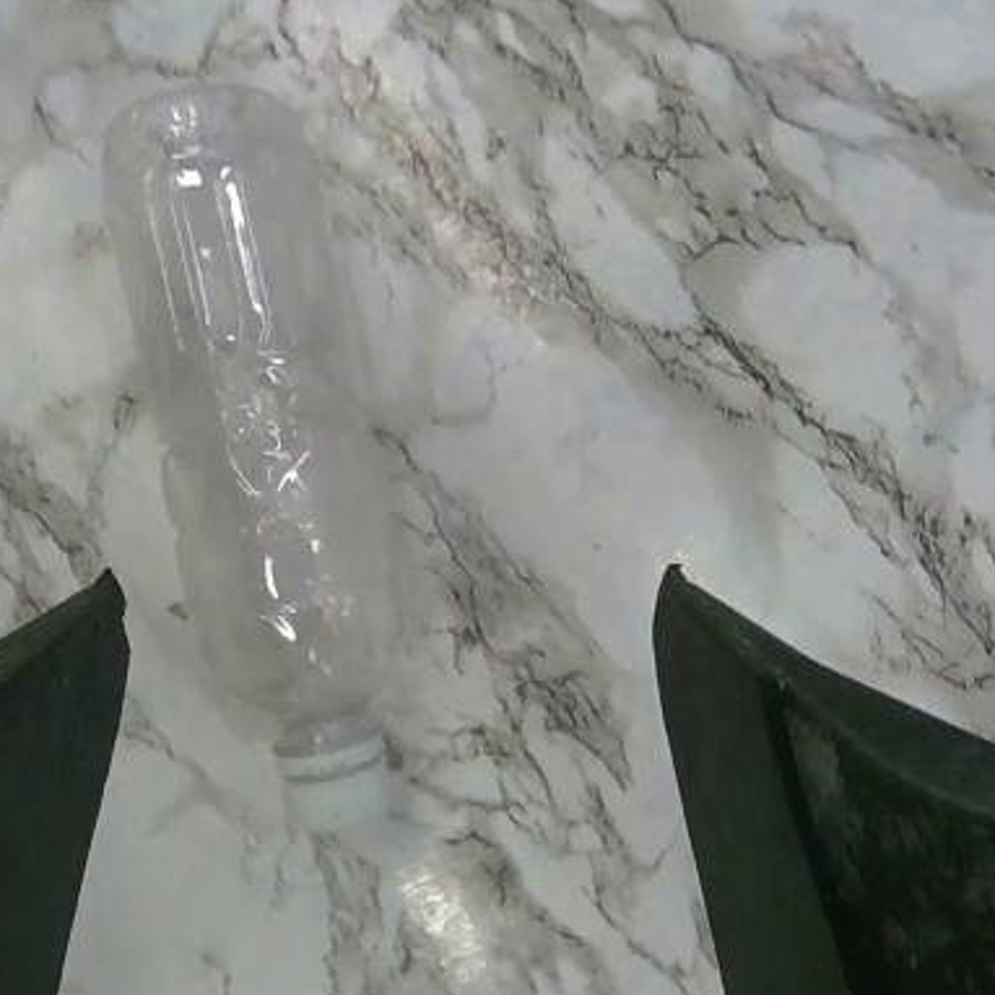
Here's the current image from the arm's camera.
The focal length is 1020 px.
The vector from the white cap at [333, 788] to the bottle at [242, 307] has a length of 6.2 inches.
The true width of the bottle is 2.8 inches.
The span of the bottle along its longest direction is 9.8 inches.
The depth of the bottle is 13.5 inches.
